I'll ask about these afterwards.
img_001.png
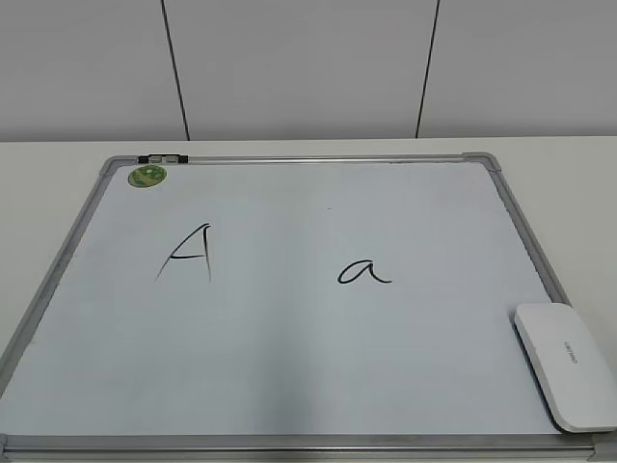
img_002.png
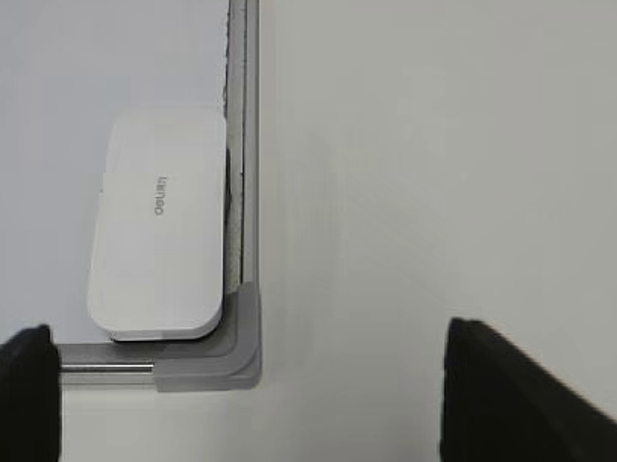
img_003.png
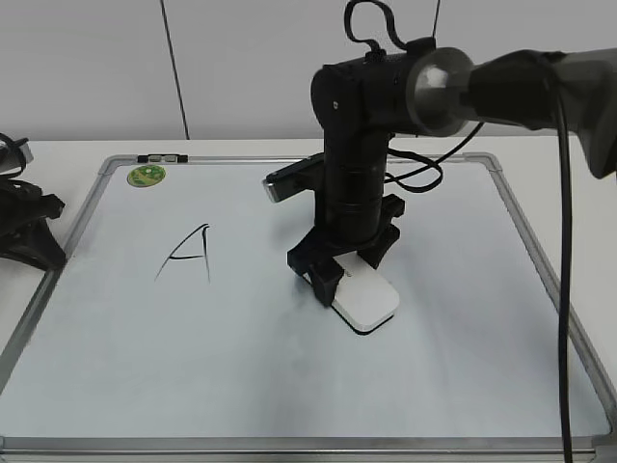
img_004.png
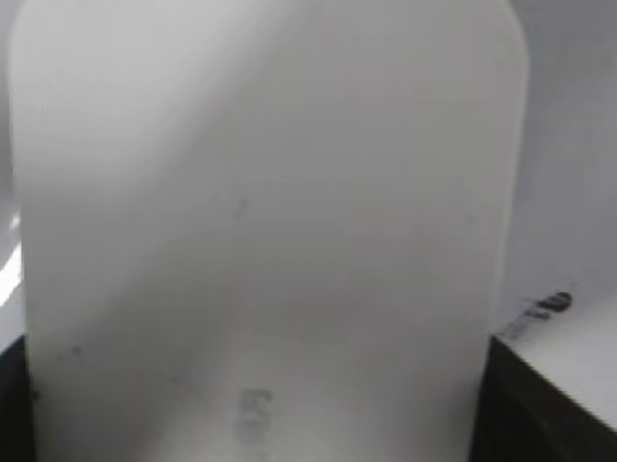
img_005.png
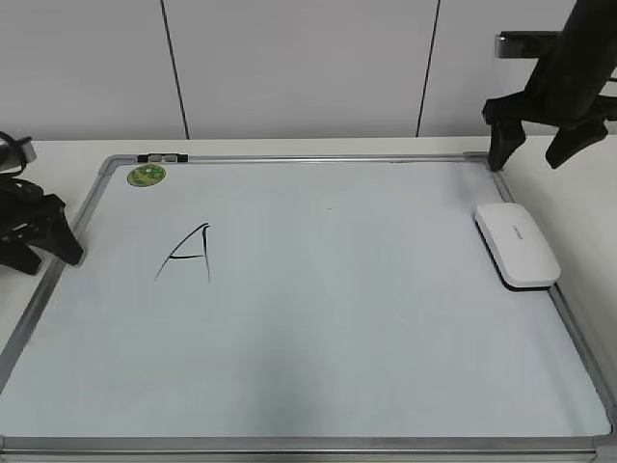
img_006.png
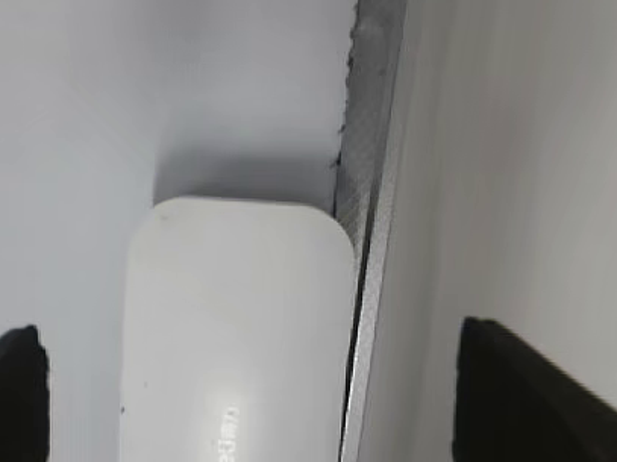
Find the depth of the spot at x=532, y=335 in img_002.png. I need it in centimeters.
Approximately 35.0cm

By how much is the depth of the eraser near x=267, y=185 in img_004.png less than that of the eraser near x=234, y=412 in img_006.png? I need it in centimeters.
15.2cm

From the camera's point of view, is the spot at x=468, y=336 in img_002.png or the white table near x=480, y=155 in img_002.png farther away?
The white table near x=480, y=155 in img_002.png

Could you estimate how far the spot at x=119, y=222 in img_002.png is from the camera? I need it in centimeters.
Approximately 35.2cm

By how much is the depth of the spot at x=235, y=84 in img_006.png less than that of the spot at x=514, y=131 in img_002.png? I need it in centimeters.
19.2cm

